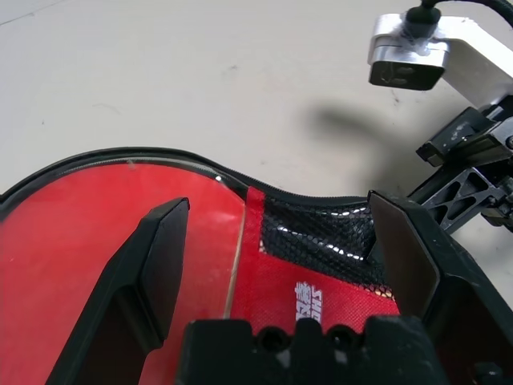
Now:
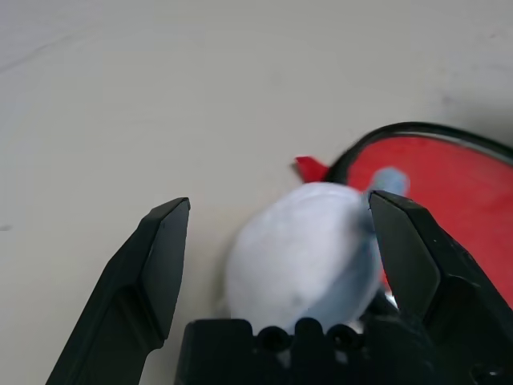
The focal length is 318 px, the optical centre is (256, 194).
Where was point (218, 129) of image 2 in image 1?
[181, 107]
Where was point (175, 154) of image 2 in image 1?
[134, 129]
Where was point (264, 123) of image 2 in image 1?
[230, 105]
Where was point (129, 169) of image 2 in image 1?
[82, 142]
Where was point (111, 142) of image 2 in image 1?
[65, 112]
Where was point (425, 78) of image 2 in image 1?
hidden
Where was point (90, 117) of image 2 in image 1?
[46, 84]
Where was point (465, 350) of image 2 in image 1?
on the gripper
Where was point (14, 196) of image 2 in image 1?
out of view
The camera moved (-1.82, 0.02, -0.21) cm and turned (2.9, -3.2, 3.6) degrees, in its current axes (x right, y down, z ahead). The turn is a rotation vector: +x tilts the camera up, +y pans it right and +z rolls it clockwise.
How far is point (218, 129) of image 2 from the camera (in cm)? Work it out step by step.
Same point in image 1: (181, 107)
Lens distortion: small
Corrected for the turn = (181, 107) rotated by (-2.9, 3.2, -3.6) degrees = (196, 129)
Disparity in x = 196 - 218 = -22 px
Pixels from centre = 196 - 256 = -60 px
Depth = (focal length · move right - pixels from centre · move ahead) / disparity = (318 · (-1.82) - (-60) · (-0.21)) / (-22) = (-578.76 - 12.6) / (-22) = -591.36 / (-22) = 26.9 cm
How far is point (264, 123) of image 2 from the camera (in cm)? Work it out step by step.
Same point in image 1: (230, 105)
Lens distortion: small
Corrected for the turn = (230, 105) rotated by (-2.9, 3.2, -3.6) degrees = (243, 124)
Disparity in x = 243 - 264 = -21 px
Pixels from centre = 243 - 256 = -13 px
Depth = (focal length · move right - pixels from centre · move ahead) / disparity = (318 · (-1.82) - (-13) · (-0.21)) / (-21) = (-578.76 - 2.73) / (-21) = -581.49 / (-21) = 27.7 cm
